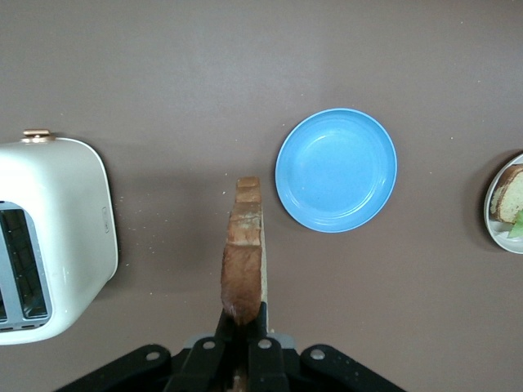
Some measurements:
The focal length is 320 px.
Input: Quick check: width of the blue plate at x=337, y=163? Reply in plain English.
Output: The physical width of the blue plate at x=337, y=163 comes out to 197 mm.
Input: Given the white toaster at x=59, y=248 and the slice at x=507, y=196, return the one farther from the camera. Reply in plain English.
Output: For the white toaster at x=59, y=248 versus the slice at x=507, y=196, the deeper object is the slice.
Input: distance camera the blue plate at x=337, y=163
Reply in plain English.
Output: Looking through the camera, the blue plate at x=337, y=163 is about 513 mm away.
